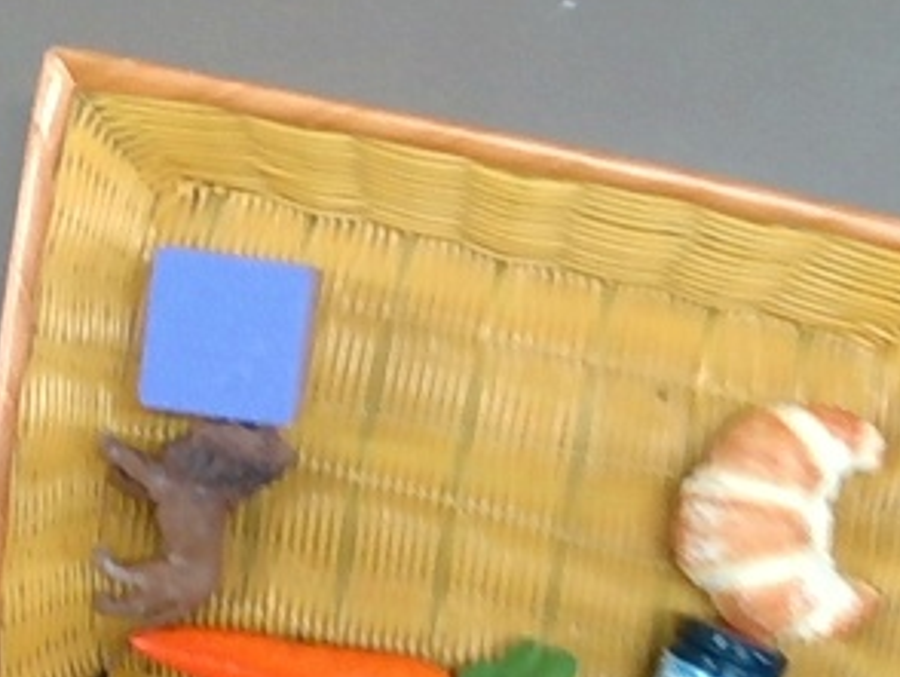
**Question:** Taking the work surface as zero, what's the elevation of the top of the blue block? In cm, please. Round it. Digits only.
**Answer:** 7

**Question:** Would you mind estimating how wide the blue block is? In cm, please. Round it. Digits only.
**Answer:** 6

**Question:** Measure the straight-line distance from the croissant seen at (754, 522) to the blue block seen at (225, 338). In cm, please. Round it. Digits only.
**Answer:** 22

